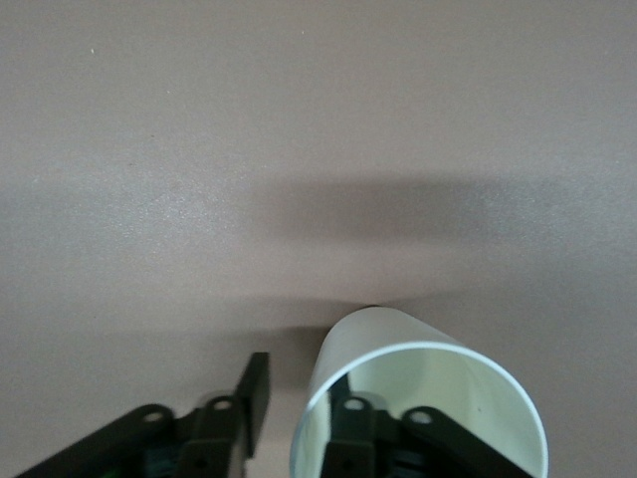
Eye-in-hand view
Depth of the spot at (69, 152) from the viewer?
0.184 m

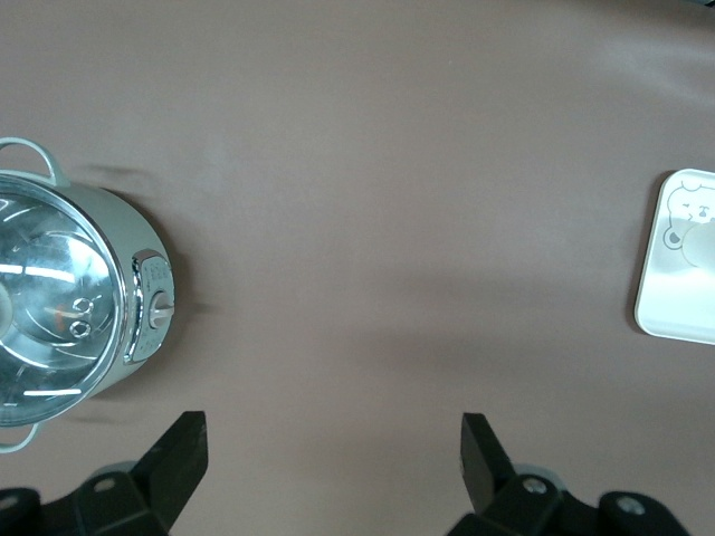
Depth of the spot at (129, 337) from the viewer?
0.429 m

